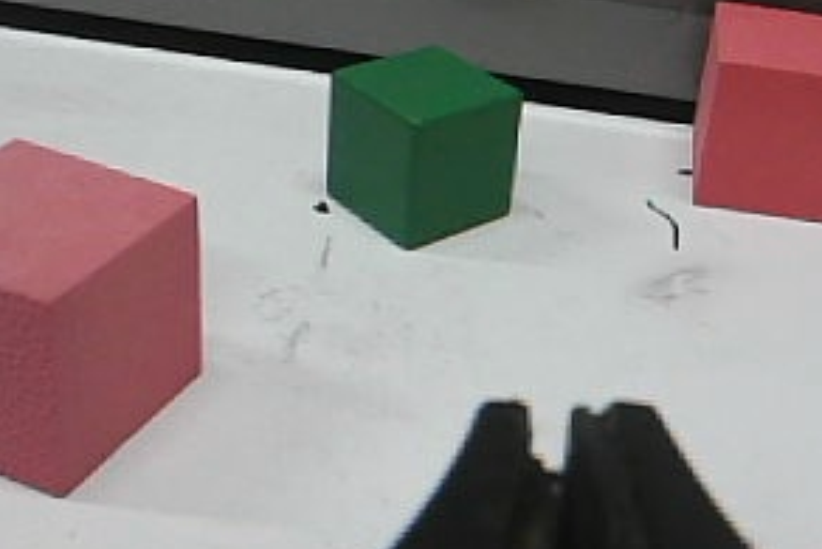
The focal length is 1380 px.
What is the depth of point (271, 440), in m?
0.371
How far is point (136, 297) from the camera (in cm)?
34.7
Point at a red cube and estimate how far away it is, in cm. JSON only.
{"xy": [26, 291], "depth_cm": 31.7}
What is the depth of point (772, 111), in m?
0.494
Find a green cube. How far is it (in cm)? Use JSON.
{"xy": [420, 122], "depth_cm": 44.2}
